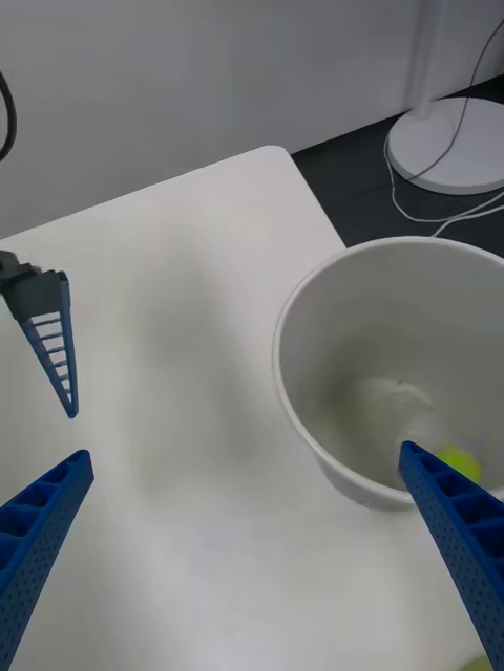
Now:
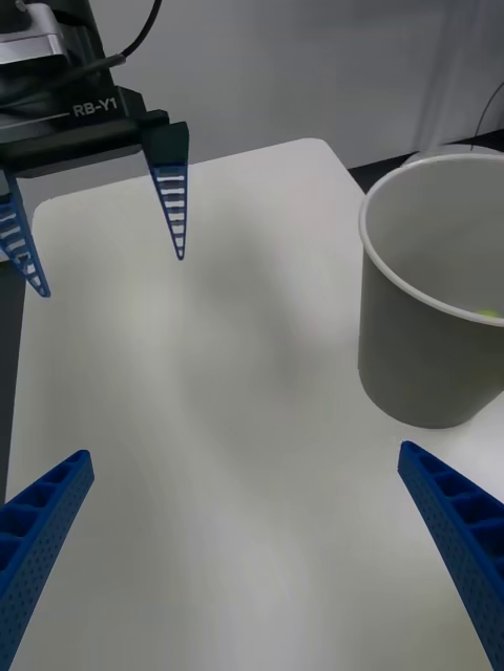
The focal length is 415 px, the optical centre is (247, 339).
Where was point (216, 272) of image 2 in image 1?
[167, 327]
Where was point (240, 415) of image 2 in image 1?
[192, 502]
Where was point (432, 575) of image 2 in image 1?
out of view
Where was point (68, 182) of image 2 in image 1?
[36, 187]
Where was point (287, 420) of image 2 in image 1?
[239, 507]
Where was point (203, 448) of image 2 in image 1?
[154, 541]
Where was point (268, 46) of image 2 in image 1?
[230, 16]
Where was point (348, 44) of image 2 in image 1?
[319, 2]
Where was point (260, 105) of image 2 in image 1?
[230, 82]
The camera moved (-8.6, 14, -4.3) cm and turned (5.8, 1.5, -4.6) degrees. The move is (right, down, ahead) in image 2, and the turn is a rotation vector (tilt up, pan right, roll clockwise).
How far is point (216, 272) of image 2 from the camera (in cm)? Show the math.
Match in image 1: (167, 327)
Lens distortion: small
With the camera's turn undone = (167, 327) rotated by (-5.8, -1.5, 4.6) degrees = (155, 362)
Shift in y = 362 − 272 = 90 px
Pixels from centre = 362 − 339 = 23 px
Depth = (focal length × move down − pixels from centre × move ahead) ÷ shift = (415 × 14 − 23 × (-4.3)) ÷ 90 = (5810 − (-98.9)) ÷ 90 = 5908.9 ÷ 90 = 65.7 cm
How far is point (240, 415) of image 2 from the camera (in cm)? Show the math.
Match in image 1: (192, 502)
Lens distortion: small
With the camera's turn undone = (192, 502) rotated by (-5.8, -1.5, 4.6) degrees = (163, 548)
Shift in y = 548 − 415 = 133 px
Pixels from centre = 548 − 339 = 209 px
Depth = (focal length × move down − pixels from centre × move ahead) ÷ shift = (415 × 14 − 209 × (-4.3)) ÷ 133 = (5810 − (-898.7)) ÷ 133 = 6708.7 ÷ 133 = 50.4 cm
